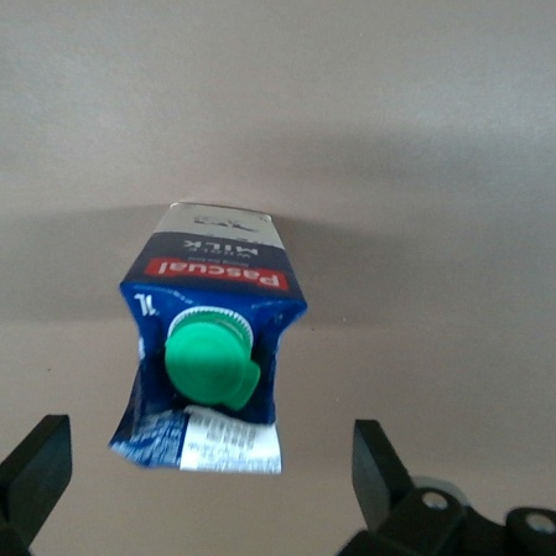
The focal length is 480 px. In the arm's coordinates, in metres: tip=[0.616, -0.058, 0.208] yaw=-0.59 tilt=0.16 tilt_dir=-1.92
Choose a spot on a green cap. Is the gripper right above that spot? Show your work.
Green cap: at (209, 367)
Spot straight below the gripper: (213, 426)
Error right in the image: about 0.000 m
Error up in the image: about 0.025 m
Image right, in the arm's axes = (cos(yaw), sin(yaw)) = (cos(-0.59), sin(-0.59)) = (0.831, -0.556)
Image up, in the arm's axes = (-sin(yaw), cos(yaw)) = (0.556, 0.831)
Move = error right * image right + error up * image up = 0.000 * (0.831, -0.556) + 0.025 * (0.556, 0.831) = (0.014, 0.021) m
Target = tip + move = (0.616, -0.058) + (0.014, 0.021) = (0.630, -0.037) m
Distance to move = sqrt(0.014^2 + 0.021^2) = 0.025 m
Lined up (within 0.02 m)? 0.025 >= 0.02, so no
